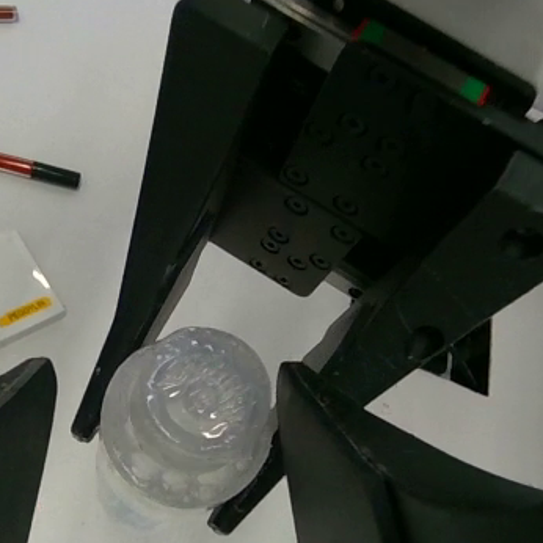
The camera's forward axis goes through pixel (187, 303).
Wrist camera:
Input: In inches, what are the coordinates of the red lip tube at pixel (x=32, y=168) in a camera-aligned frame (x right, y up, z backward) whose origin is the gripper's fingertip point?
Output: (-4.6, 4.8, -13.1)
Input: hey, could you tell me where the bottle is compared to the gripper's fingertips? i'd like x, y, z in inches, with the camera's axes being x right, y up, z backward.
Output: (0.2, -0.2, 1.2)
